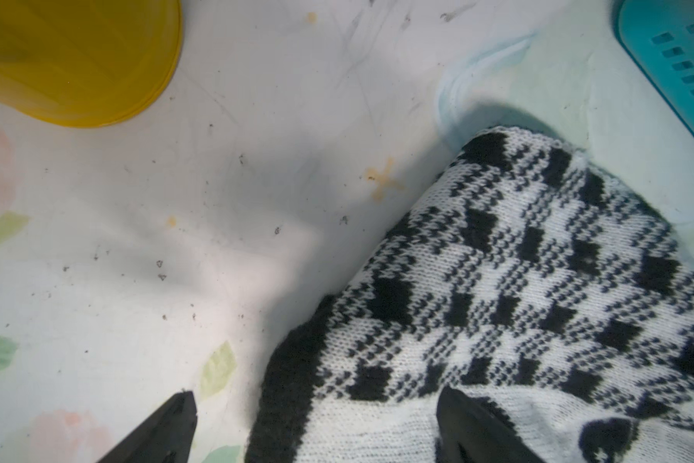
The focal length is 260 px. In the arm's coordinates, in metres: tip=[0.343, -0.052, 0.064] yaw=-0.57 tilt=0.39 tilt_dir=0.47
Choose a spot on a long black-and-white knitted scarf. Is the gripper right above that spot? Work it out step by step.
Long black-and-white knitted scarf: pixel (521, 296)
Spot straight below the gripper: (306, 359)
Error right in the picture ≈ 0.122 m
Error up in the picture ≈ 0.017 m
Picture right, in the arm's axes = (cos(yaw), sin(yaw)) = (cos(-0.57), sin(-0.57)) = (0.842, -0.540)
Picture up, in the arm's axes = (-sin(yaw), cos(yaw)) = (0.540, 0.842)
Move = error right · picture right + error up · picture up = 0.122 · (0.842, -0.540) + 0.017 · (0.540, 0.842) = (0.112, -0.052) m
New position = tip + move = (0.343, -0.052) + (0.112, -0.052) = (0.455, -0.104) m
Length of the move = √(0.112² + (-0.052)²) = 0.123 m
Lined up (within 0.02 m)? 0.123 ≥ 0.02, so no
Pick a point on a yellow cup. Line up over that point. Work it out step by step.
Yellow cup: pixel (78, 61)
Spot straight below the gripper: (306, 359)
Error right in the picture ≈ -0.070 m
Error up in the picture ≈ 0.105 m
Picture right, in the arm's axes = (cos(yaw), sin(yaw)) = (cos(-0.57), sin(-0.57)) = (0.842, -0.540)
Picture up, in the arm's axes = (-sin(yaw), cos(yaw)) = (0.540, 0.842)
Move = error right · picture right + error up · picture up = -0.070 · (0.842, -0.540) + 0.105 · (0.540, 0.842) = (-0.002, 0.126) m
New position = tip + move = (0.343, -0.052) + (-0.002, 0.126) = (0.341, 0.074) m
Length of the move = √((-0.002)² + 0.126²) = 0.126 m
Already lined up (within 0.02 m)? 0.126 ≥ 0.02, so no
